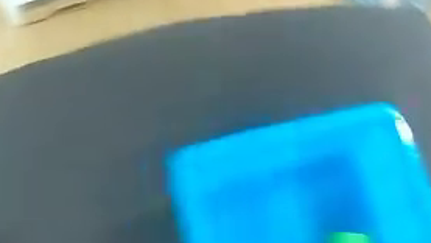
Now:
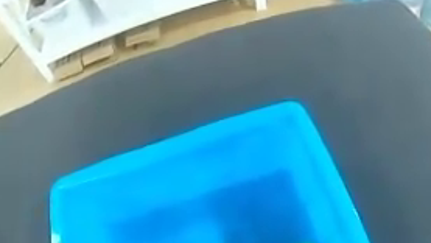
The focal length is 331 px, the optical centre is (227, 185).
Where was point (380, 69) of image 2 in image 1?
[412, 73]
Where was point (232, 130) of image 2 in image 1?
[350, 121]
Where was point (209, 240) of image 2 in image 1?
[296, 207]
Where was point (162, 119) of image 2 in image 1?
[235, 88]
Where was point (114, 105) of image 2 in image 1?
[178, 66]
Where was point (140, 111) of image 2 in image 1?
[210, 77]
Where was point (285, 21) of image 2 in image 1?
[335, 12]
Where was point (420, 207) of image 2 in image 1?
out of view
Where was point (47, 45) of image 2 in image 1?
out of view
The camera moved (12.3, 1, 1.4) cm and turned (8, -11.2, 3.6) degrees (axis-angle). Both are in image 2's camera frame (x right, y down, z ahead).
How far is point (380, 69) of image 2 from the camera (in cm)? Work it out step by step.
In image 1: (412, 73)
Lens distortion: too large to triangulate
Estimated depth ≈ 28.3 cm
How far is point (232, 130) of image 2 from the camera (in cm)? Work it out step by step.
In image 1: (350, 121)
Lens distortion: too large to triangulate
Estimated depth ≈ 18.8 cm
